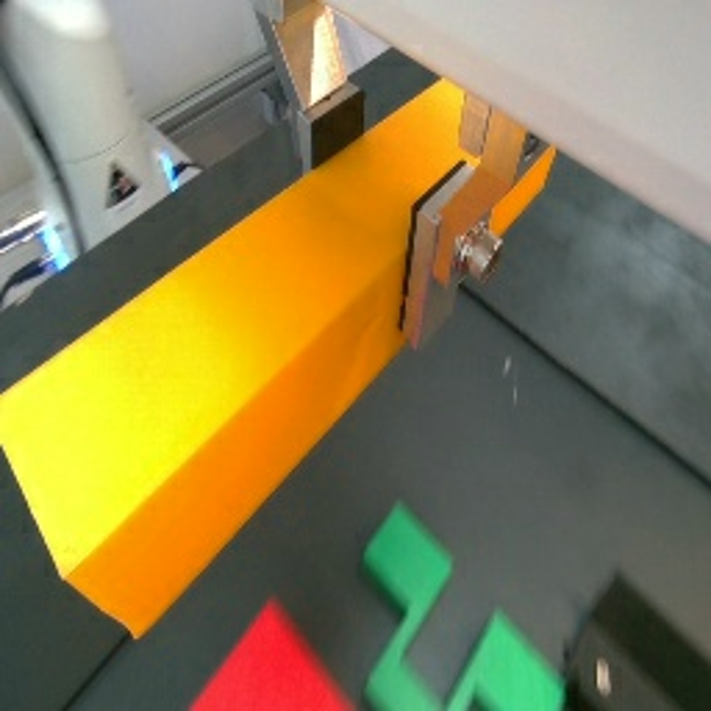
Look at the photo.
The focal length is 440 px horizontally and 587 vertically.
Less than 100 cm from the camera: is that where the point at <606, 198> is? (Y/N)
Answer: Y
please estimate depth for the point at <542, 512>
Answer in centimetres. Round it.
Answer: 41 cm
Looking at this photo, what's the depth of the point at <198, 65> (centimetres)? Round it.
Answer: 78 cm
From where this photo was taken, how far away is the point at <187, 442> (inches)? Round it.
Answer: 4 in
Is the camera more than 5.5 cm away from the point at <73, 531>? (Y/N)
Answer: Y
